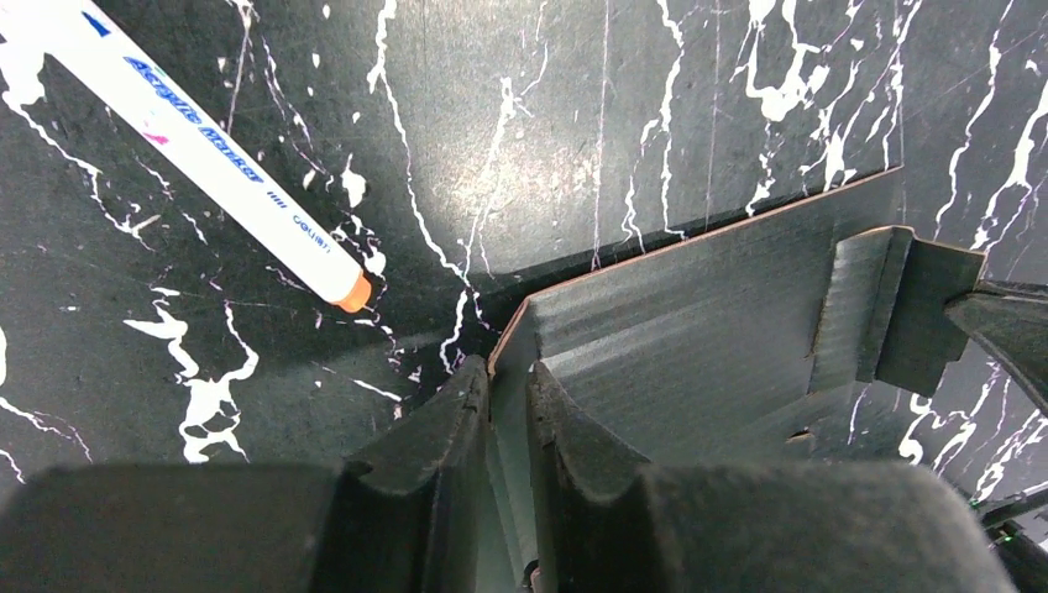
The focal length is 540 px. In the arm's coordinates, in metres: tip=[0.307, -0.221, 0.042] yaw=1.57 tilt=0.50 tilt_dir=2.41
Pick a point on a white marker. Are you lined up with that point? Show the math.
White marker: pixel (71, 27)
Spot straight below the gripper: (479, 321)
Offset right in the image ~ -0.081 m
Offset up in the image ~ 0.084 m
Image right, in the arm's axes = (cos(yaw), sin(yaw)) = (cos(1.57), sin(1.57)) = (0.001, 1.000)
Image up, in the arm's axes = (-sin(yaw), cos(yaw)) = (-1.000, 0.001)
Move = offset right * image right + offset up * image up = -0.081 * (0.001, 1.000) + 0.084 * (-1.000, 0.001) = (-0.084, -0.081) m
New position = tip + move = (0.307, -0.221) + (-0.084, -0.081) = (0.223, -0.302) m
Length of the move = sqrt((-0.084)**2 + (-0.081)**2) = 0.117 m
Lined up (within 0.02 m)? 0.117 >= 0.02, so no
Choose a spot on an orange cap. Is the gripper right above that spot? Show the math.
Orange cap: pixel (355, 302)
Spot straight below the gripper: (479, 321)
Offset right in the image ~ -0.037 m
Offset up in the image ~ 0.018 m
Image right, in the arm's axes = (cos(yaw), sin(yaw)) = (cos(1.57), sin(1.57)) = (0.001, 1.000)
Image up, in the arm's axes = (-sin(yaw), cos(yaw)) = (-1.000, 0.001)
Move = offset right * image right + offset up * image up = -0.037 * (0.001, 1.000) + 0.018 * (-1.000, 0.001) = (-0.018, -0.037) m
New position = tip + move = (0.307, -0.221) + (-0.018, -0.037) = (0.289, -0.258) m
Length of the move = sqrt((-0.018)**2 + (-0.037)**2) = 0.041 m
Lined up (within 0.02 m)? 0.041 >= 0.02, so no
